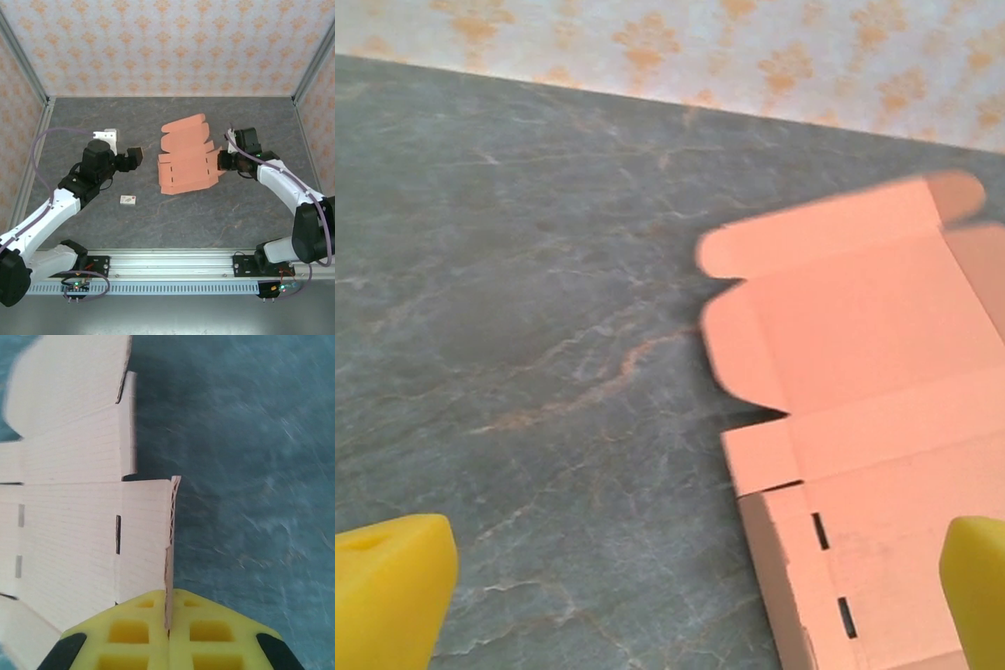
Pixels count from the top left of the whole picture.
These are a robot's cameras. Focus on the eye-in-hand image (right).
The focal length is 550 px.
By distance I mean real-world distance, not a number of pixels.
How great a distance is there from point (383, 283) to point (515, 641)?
21.0 centimetres

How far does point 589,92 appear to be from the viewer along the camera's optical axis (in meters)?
0.487

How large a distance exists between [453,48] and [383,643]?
49.4cm

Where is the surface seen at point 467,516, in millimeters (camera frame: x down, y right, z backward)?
(88, -98, -271)

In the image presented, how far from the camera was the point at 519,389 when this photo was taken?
1.033 ft

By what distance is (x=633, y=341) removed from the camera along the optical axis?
0.354 metres

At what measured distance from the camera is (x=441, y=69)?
0.449 metres

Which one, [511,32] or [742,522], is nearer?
[742,522]

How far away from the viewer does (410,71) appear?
43.7 centimetres

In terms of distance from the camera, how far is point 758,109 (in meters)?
0.565

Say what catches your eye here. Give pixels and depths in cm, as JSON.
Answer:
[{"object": "paper box", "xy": [910, 406], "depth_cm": 32.3}]

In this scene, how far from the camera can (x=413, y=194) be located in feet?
1.217

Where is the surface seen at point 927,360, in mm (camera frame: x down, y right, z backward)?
(16, 158, -331)

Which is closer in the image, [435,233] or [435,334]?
[435,334]

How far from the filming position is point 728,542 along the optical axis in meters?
0.299

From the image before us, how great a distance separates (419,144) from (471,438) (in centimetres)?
22.9

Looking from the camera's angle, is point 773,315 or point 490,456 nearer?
point 490,456
